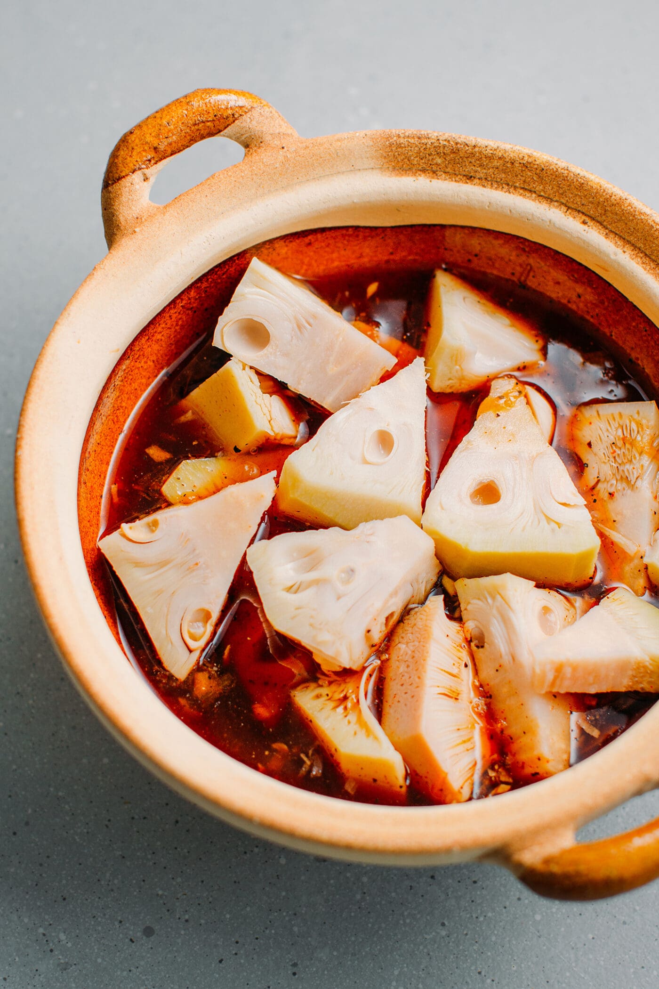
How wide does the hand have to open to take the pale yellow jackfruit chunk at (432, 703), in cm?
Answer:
2.7 centimeters
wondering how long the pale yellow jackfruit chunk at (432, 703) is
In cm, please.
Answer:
5.9 centimeters
